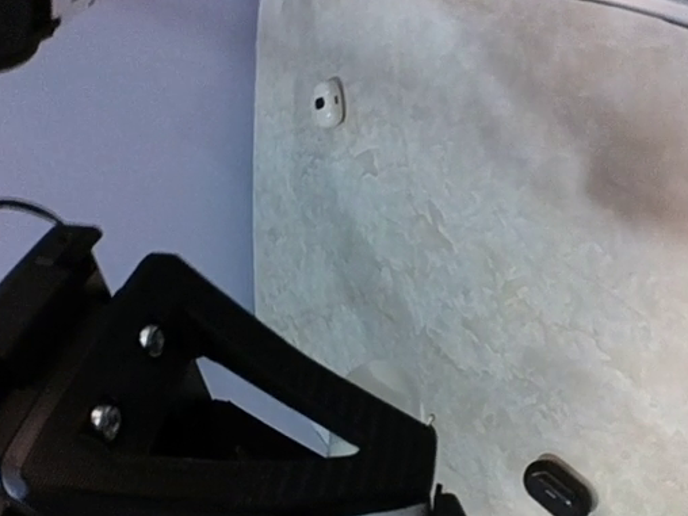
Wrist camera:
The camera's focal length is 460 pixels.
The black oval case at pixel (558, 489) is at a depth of 30 cm.
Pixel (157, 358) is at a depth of 9 cm.
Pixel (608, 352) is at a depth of 27 cm.
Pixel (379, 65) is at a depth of 42 cm.
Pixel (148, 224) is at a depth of 79 cm.
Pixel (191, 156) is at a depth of 77 cm.
